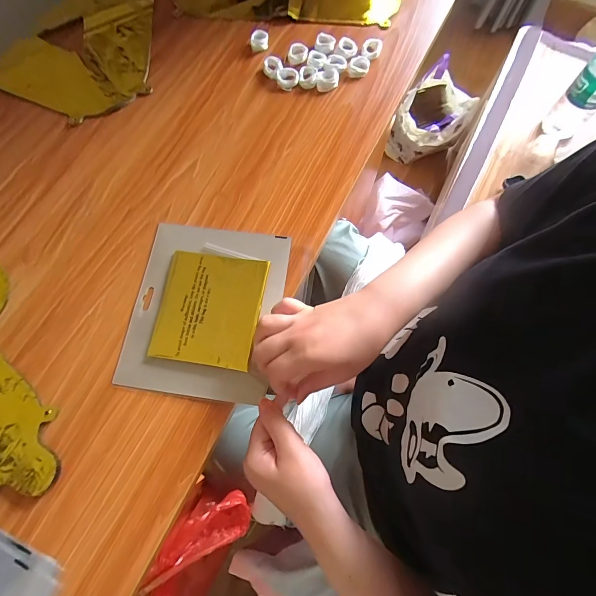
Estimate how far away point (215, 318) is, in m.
0.35
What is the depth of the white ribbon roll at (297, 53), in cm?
46.2
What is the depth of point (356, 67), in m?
0.45
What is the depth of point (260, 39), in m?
0.46
